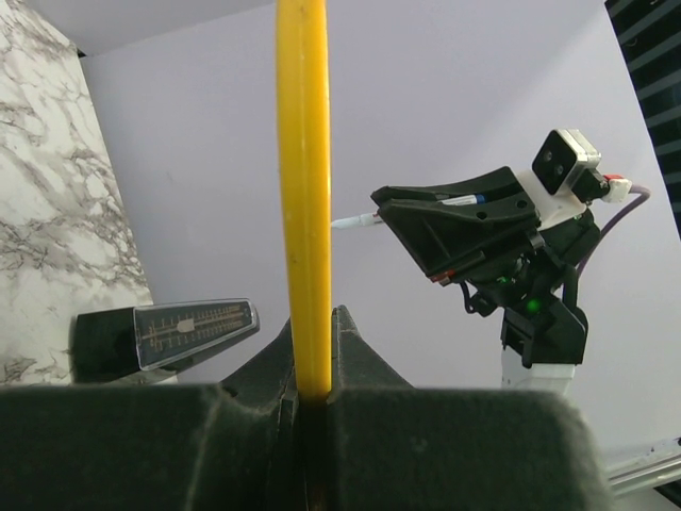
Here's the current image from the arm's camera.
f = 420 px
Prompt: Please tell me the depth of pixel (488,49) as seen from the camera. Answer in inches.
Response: That's 30.5 inches.

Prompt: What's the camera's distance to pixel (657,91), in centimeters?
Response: Looks like 231.3 centimeters.

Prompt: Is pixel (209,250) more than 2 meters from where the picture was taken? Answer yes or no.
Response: No.

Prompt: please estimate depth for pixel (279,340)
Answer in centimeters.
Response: The depth is 10.7 centimeters.

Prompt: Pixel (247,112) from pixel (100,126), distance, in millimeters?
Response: That's roughly 268 millimeters.

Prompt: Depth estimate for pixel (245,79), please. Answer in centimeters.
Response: It's roughly 77.3 centimeters from the lens.

